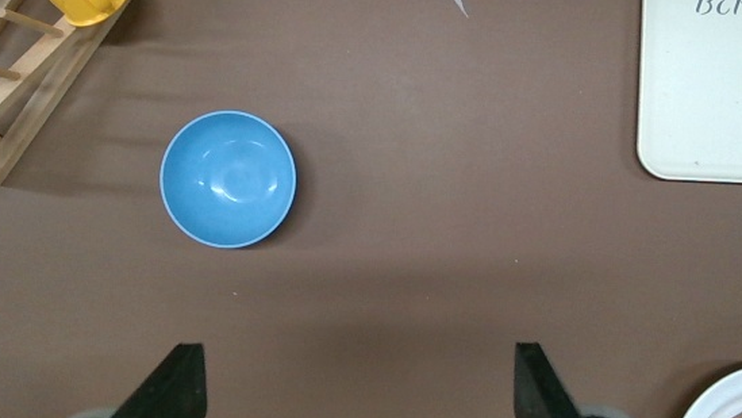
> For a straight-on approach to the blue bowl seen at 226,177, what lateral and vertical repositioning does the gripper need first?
Left: 6.6 inches and up: 0.2 inches
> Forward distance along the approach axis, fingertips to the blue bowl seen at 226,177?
Roughly 15.3 inches
